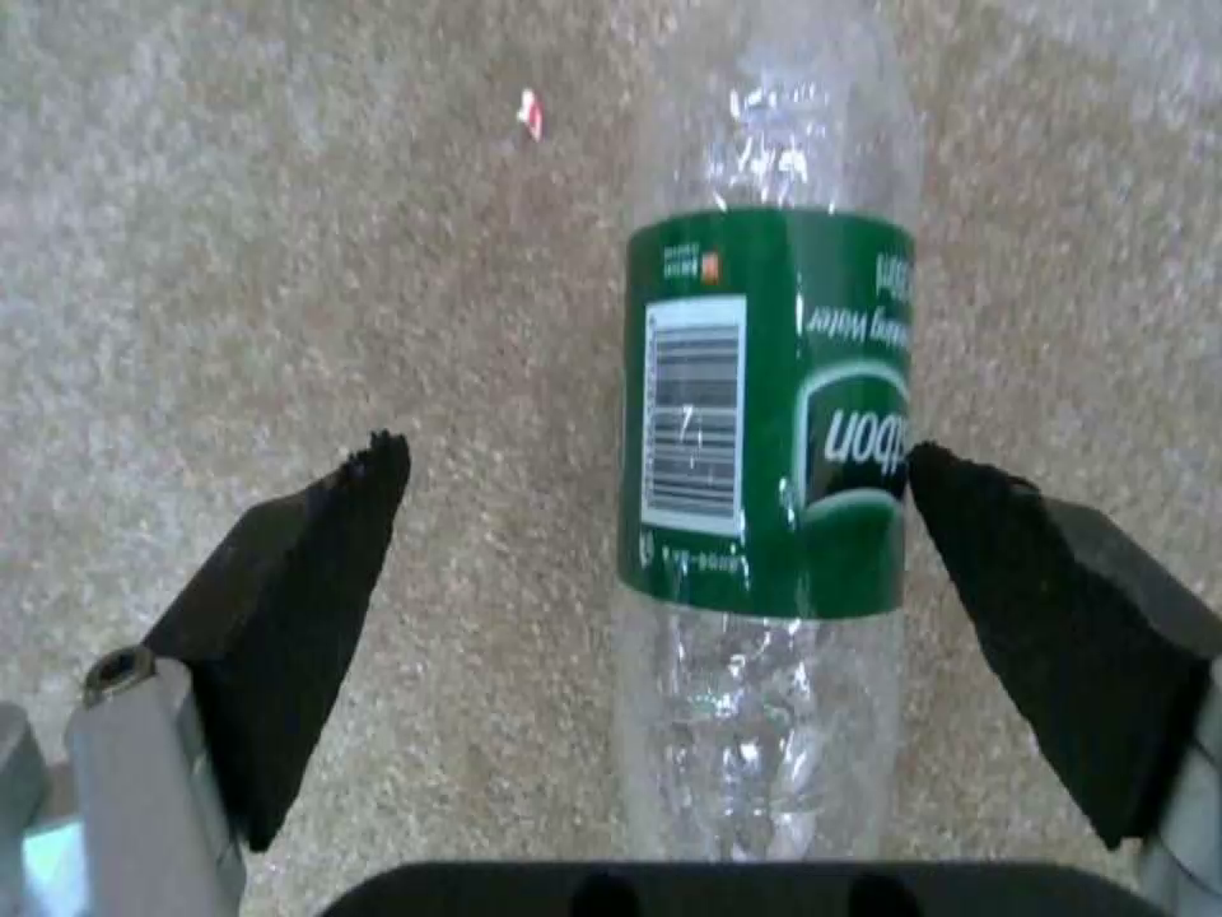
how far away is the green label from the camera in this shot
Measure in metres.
about 0.109m
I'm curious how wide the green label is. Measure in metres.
about 0.053m
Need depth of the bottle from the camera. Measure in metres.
about 0.111m
